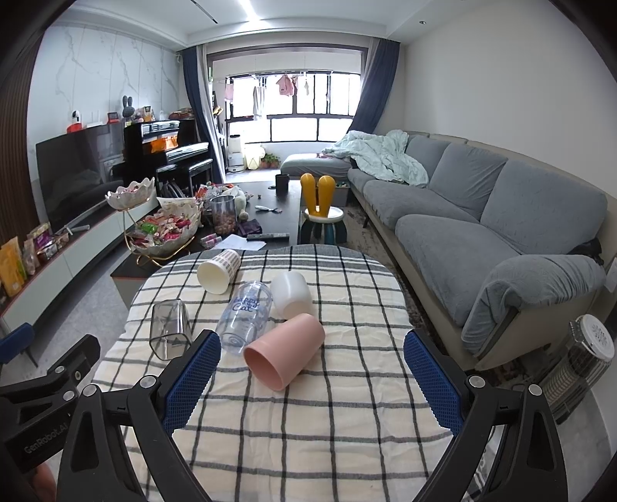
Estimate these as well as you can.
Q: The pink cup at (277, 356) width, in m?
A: 0.067
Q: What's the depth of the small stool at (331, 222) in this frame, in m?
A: 1.528
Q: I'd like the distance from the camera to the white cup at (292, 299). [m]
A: 0.395
